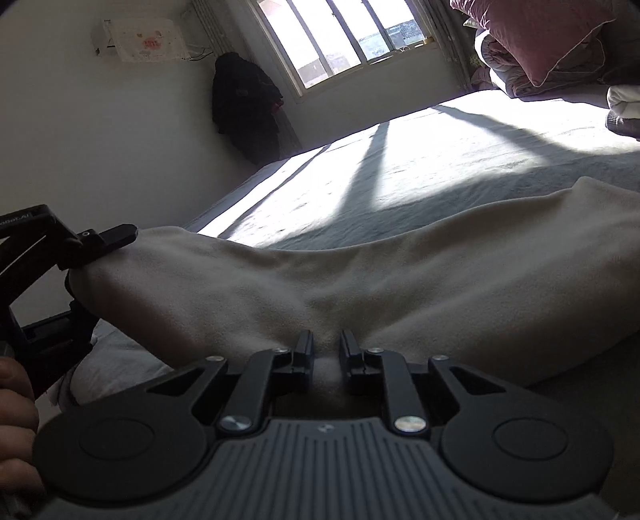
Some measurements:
Q: Camera-to-surface at (283, 237) range?
(a) 1.04 m (b) 0.66 m (c) 0.41 m
A: c
Q: Estimate the camera's range to the surface at (230, 200).
(a) 1.28 m (b) 0.87 m (c) 0.40 m (d) 0.59 m
A: a
Q: Estimate, in the real 3D scene, the distance from the surface at (230, 200) to the surface at (251, 159).
(a) 0.67 m (b) 1.34 m
A: b
Q: Which lies at the greater depth: the surface at (402, 177) or the surface at (251, 159)?
(a) the surface at (402, 177) (b) the surface at (251, 159)
A: b
Q: How far does the camera sit from the surface at (369, 30)?
(a) 4.48 m (b) 9.78 m (c) 2.05 m
A: c
